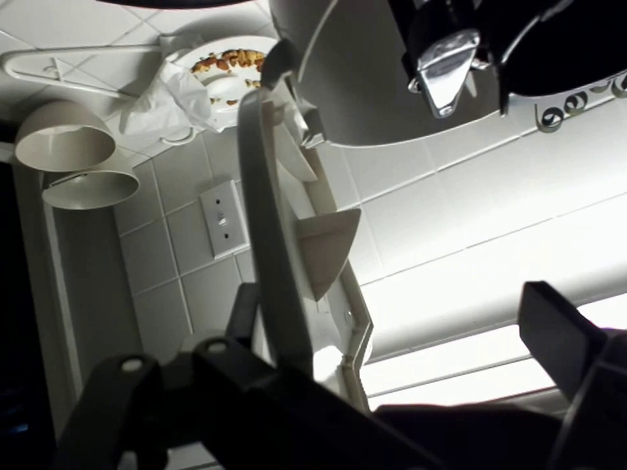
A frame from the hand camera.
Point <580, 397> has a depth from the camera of 3.6 inches.
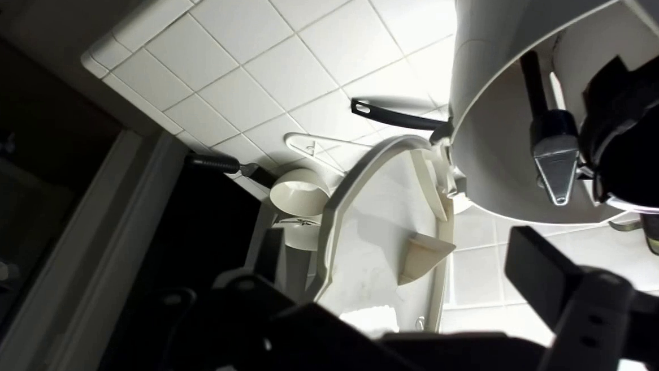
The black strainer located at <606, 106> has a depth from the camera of 10.0 inches.
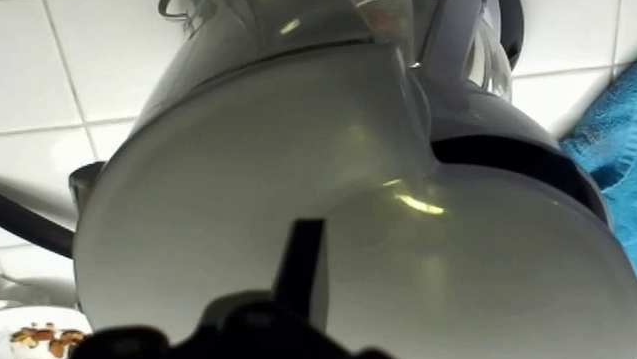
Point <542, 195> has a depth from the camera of 10.5 inches.
